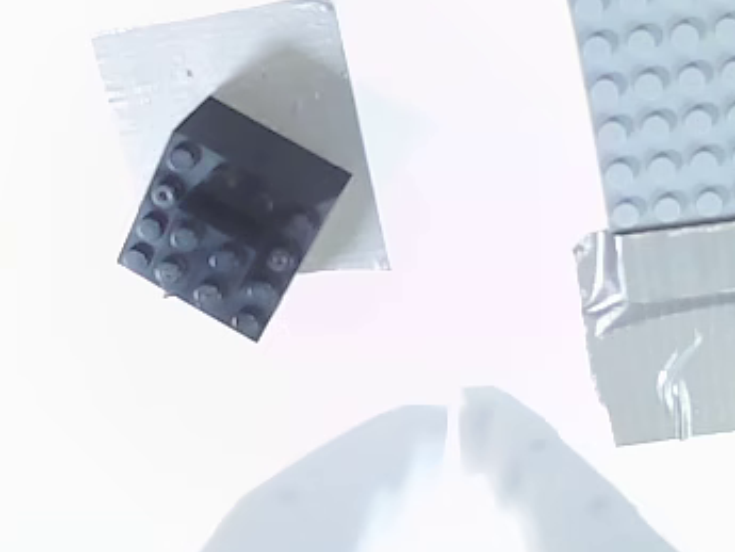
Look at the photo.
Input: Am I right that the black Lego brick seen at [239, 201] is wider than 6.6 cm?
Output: no
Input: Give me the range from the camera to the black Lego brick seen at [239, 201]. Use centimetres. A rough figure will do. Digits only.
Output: 22
